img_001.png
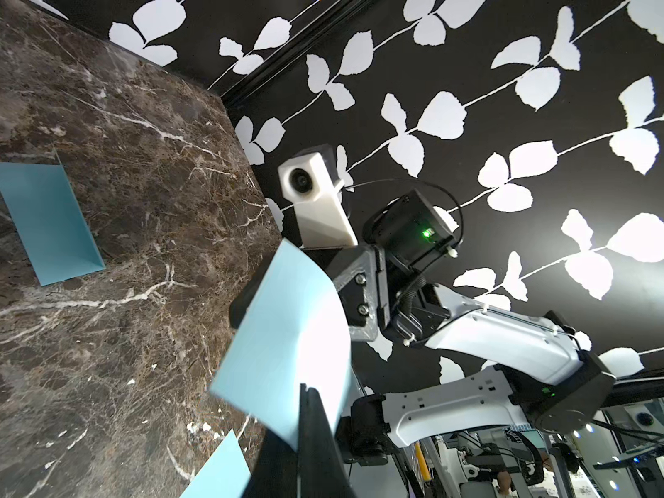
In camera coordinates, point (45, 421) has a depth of 0.203 m.
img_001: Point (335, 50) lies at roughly 0.706 m from the camera.
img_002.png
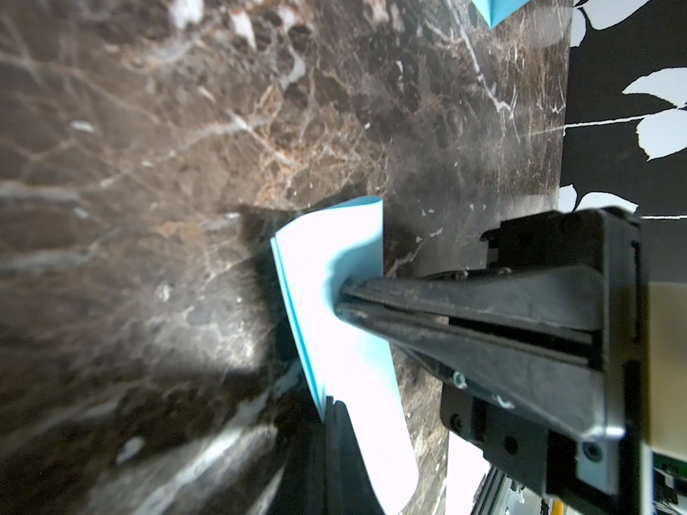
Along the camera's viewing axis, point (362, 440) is 0.116 m out.
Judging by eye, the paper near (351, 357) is 0.107 m from the camera.
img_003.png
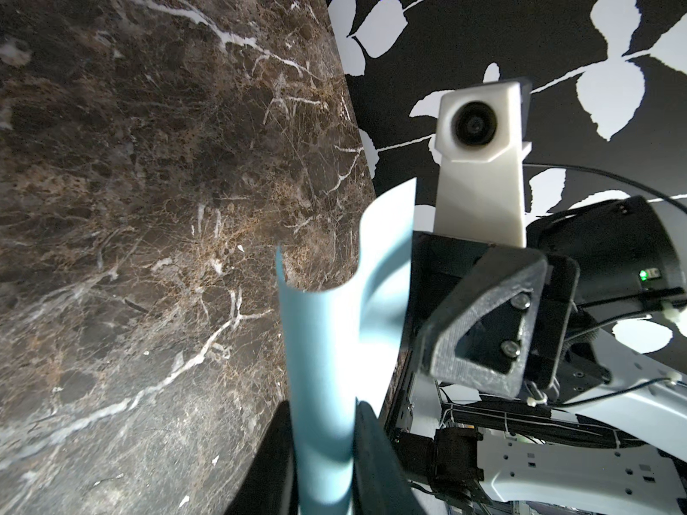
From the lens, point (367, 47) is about 0.553 m away.
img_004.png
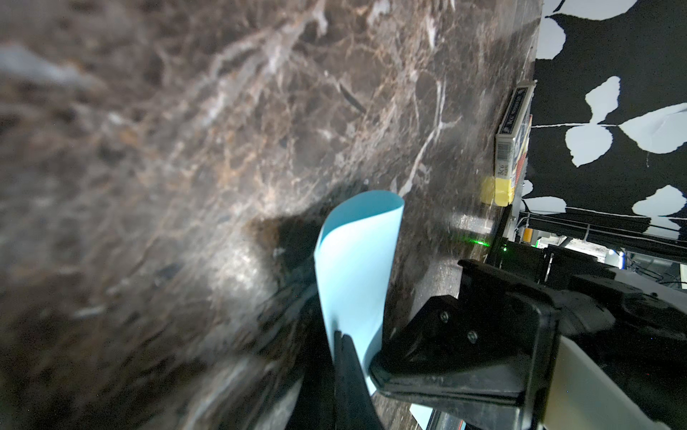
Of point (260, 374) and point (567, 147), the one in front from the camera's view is point (260, 374).
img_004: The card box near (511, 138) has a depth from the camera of 0.270 m.
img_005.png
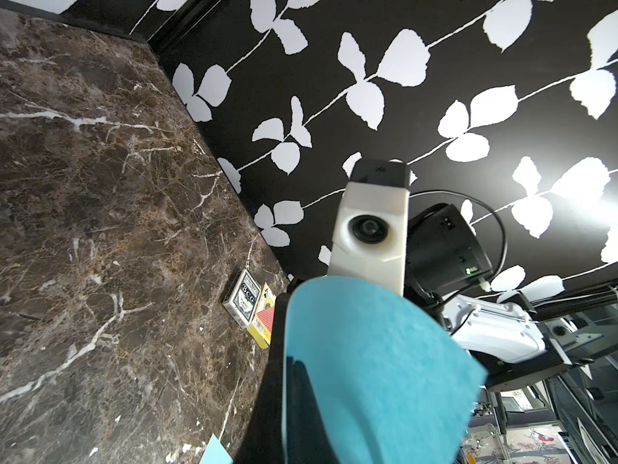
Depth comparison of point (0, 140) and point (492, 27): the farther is point (492, 27).
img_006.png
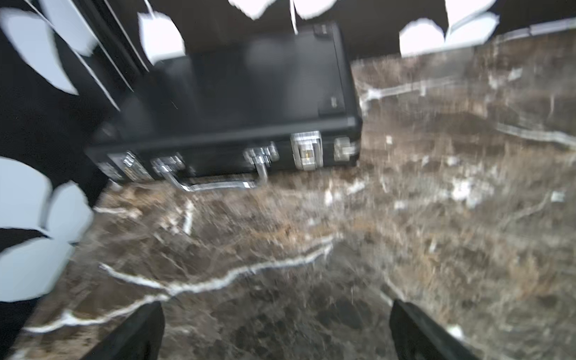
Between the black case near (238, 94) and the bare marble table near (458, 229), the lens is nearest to the bare marble table.
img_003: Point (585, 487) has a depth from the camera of 0.338 m.
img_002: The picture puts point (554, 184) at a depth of 0.516 m.
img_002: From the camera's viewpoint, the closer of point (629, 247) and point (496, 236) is point (629, 247).
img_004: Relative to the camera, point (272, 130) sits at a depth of 0.064 m.
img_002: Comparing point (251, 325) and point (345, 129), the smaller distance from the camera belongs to point (251, 325).
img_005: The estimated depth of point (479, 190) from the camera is 0.659 m.
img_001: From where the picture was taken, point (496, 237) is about 0.718 m away.
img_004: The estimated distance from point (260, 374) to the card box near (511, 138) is 0.318 m.
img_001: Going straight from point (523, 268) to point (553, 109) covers 0.331 m.
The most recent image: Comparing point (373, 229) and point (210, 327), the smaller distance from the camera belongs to point (210, 327).
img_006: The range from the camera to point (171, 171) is 0.268 m.
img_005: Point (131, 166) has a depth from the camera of 0.393 m.
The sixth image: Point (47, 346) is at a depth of 0.188 m.
